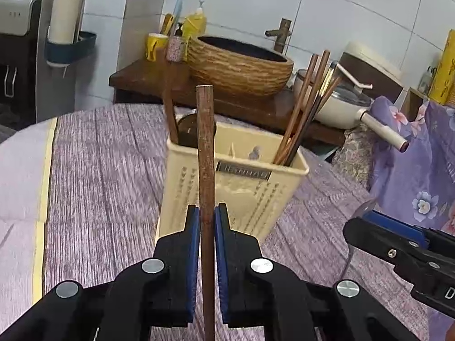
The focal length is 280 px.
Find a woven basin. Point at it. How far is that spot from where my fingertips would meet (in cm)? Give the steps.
Where the fingertips would meet: pixel (206, 214), depth ≈ 13.1 cm
Woven basin: pixel (227, 63), depth ≈ 81.4 cm
Ahead = object depth - fingertip depth = 81.4 - 13.1 = 68.3 cm
Right of the fingertips ≈ 6.2 cm
Down from the fingertips ≈ -27.1 cm
Straight-line distance = √(ahead² + right² + down²) = √(68.3² + 6.2² + (-27.1)²) = 73.7 cm
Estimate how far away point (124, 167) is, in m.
0.448
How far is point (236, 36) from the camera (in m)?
1.172
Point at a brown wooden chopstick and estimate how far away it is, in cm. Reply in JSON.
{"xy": [205, 92], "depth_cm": 10.6}
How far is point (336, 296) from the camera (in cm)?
6.3
